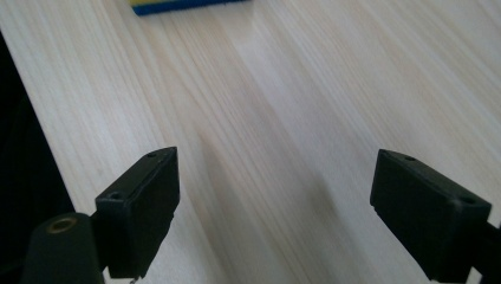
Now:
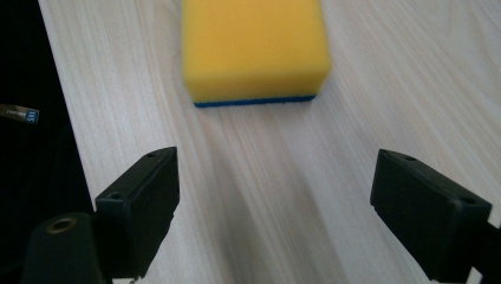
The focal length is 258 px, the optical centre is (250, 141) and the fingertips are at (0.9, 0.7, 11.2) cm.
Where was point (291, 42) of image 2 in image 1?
out of view
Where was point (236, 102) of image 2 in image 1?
[176, 4]
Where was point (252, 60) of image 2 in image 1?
out of view
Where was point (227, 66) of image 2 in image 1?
out of view
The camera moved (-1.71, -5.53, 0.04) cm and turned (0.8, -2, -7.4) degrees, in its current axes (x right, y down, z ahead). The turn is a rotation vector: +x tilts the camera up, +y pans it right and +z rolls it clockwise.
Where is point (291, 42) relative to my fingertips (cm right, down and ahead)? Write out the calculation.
In image 1: out of view, so can't triangulate
Depth by eye ~ 12.1 cm
Right of the camera = (x - centre x) * depth / focal length = (291 - 250) * 12.1 / 258 = 1.9 cm
Down from the camera = (y - centre y) * depth / focal length = (42 - 141) * 12.1 / 258 = -4.6 cm
Offset = (right, down, depth) - fingertips = (1.9, -4.6, 12.1) - (0.9, 0.7, 11.2) = (1.0, -5.3, 0.9) cm
Between the fingers? no
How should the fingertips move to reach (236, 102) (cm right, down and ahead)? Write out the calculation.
In image 1: (176, 4)
Lens distortion: small
With the camera's turn undone = (176, 4) rotated by (-0.8, 2, 7.4) degrees = (204, 2)
Parallax in y = 2 - 102 = -100 px
Pixels from centre = 2 - 141 = -139 px
Depth = (focal length * move down - pixels from centre * move ahead) / parallax = (258 * (-5.53) - (-139) * 0.04) / (-100) = (-1426.74 - (-5.56)) / (-100) = -1421.18 / (-100) = 14.2 cm
Right of the camera = (x - centre x) * depth / focal length = (236 - 250) * 14.2 / 258 = -0.8 cm
Down from the camera = (y - centre y) * depth / focal length = (102 - 141) * 14.2 / 258 = -2.1 cm
Offset = (right, down, depth) - fingertips = (-0.8, -2.1, 14.2) - (0.9, 0.7, 11.2) = (-1.7, -2.8, 3.0) cm
Between the fingers? no
